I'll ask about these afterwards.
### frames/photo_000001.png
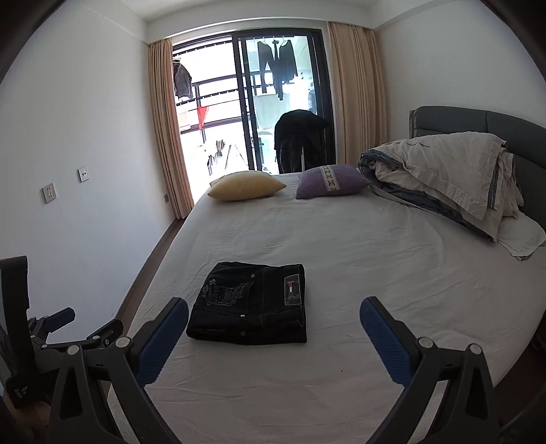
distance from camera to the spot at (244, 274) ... 0.512m.
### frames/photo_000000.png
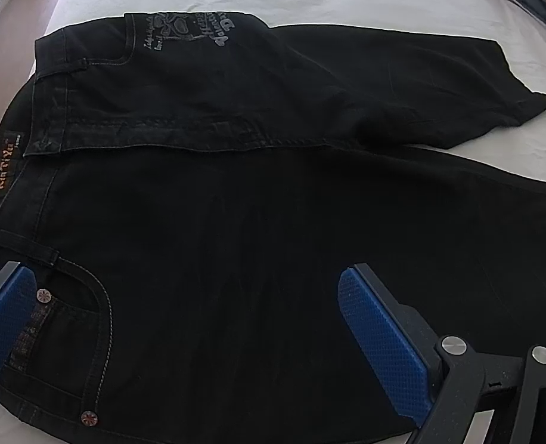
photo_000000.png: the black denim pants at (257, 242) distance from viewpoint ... 0.269m.
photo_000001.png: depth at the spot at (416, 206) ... 0.815m.
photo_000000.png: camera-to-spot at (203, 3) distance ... 0.465m.
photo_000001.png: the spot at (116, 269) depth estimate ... 1.138m.
